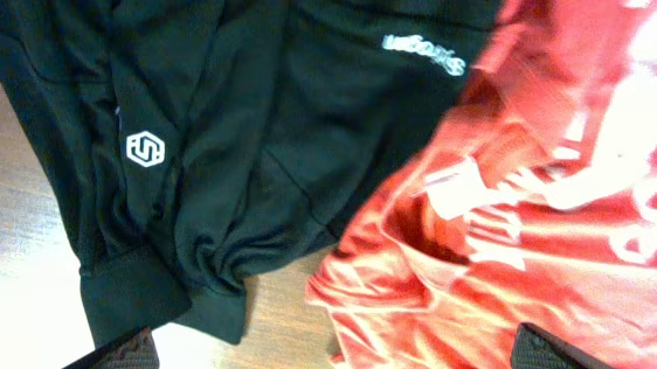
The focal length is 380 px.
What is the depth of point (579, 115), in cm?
20.6
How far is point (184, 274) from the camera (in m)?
0.291
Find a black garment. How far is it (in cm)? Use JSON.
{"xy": [291, 104], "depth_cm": 23.1}
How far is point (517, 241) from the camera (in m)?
0.268
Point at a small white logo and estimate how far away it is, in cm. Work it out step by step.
Position in the image: (145, 146)
Endpoints: (126, 148), (164, 148)
Span in pixels = 164 - 126 = 38 px
Physical span: about 2.3 cm
Distance from the camera = focal length * physical span / span in pixels = 380 * 2.3 / 38 = 23.0 cm
